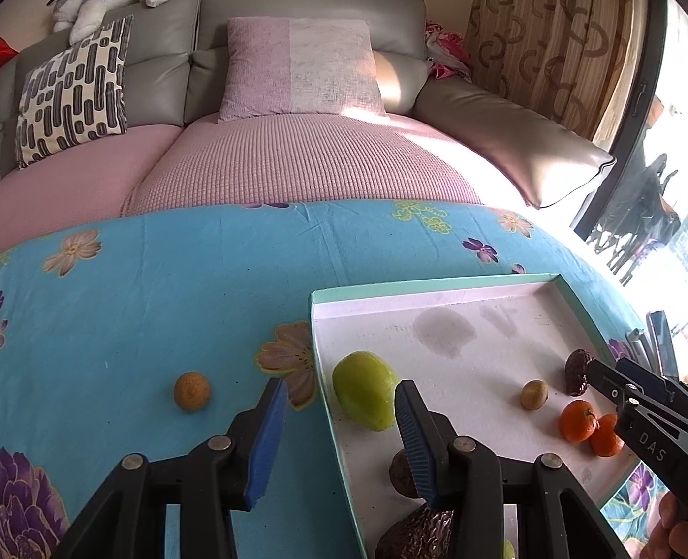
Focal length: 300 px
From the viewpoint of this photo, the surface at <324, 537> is 12.5 centimetres away.
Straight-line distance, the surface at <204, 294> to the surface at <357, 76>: 66.6 centimetres.
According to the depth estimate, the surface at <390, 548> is 10.6 centimetres from the camera.
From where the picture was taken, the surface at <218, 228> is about 30.2 centimetres away.
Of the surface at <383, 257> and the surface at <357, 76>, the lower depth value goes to the surface at <383, 257>.
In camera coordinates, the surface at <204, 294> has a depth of 24.0 centimetres.
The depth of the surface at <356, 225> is 33.7 centimetres.
